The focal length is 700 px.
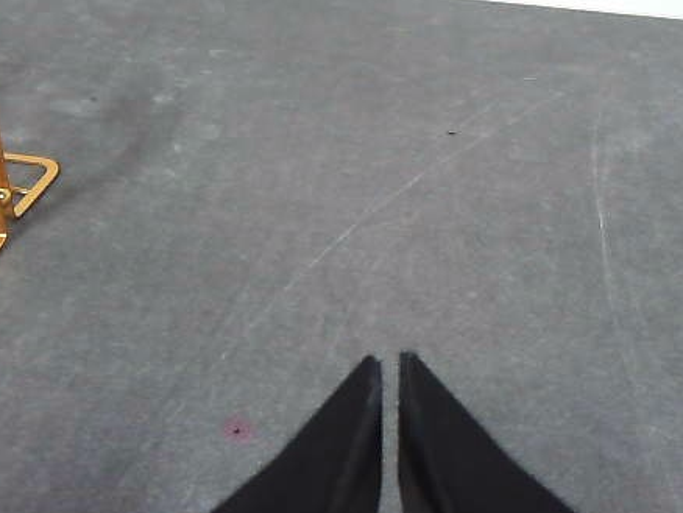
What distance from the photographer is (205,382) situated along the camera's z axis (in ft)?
0.894

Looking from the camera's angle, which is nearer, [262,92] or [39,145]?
[39,145]

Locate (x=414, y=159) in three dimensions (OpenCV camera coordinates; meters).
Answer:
(0.043, -0.058, 0.416)

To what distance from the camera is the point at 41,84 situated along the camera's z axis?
1.494 ft

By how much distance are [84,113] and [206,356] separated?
8.62 inches

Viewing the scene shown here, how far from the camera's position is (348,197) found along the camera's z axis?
37.9 centimetres

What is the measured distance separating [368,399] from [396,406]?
170mm

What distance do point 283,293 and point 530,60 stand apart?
354mm

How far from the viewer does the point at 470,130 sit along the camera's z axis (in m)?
0.452

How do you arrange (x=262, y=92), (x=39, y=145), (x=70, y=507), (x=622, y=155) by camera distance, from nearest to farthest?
(x=70, y=507), (x=39, y=145), (x=622, y=155), (x=262, y=92)

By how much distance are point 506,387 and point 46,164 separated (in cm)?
26.2

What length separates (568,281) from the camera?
0.335 meters

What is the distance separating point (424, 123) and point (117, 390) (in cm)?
26.9

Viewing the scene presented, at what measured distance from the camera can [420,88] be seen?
500 millimetres

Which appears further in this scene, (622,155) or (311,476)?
(622,155)

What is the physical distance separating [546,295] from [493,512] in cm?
26.3

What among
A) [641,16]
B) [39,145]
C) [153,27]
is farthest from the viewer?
[641,16]

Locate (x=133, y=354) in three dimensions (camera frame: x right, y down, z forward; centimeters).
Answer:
(-8.0, 3.8, 28.2)

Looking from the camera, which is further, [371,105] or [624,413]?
[371,105]

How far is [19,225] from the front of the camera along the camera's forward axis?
340 millimetres

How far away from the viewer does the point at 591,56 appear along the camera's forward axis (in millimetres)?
576

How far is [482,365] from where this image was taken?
0.289 meters

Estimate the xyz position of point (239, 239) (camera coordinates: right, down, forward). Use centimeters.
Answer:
(-4.9, -0.8, 34.3)
